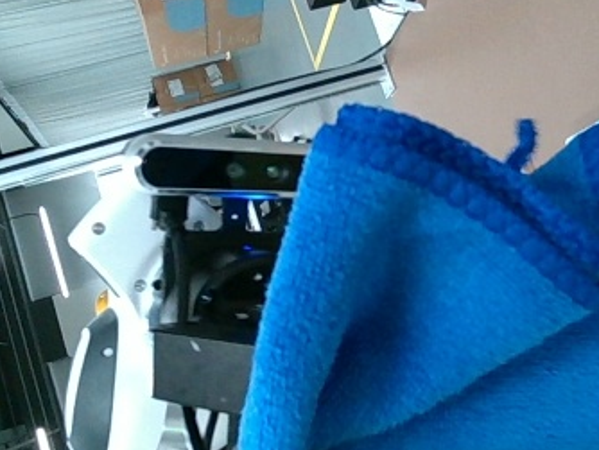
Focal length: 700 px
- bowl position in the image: bowl not visible
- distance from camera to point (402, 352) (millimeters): 141
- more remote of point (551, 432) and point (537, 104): point (537, 104)
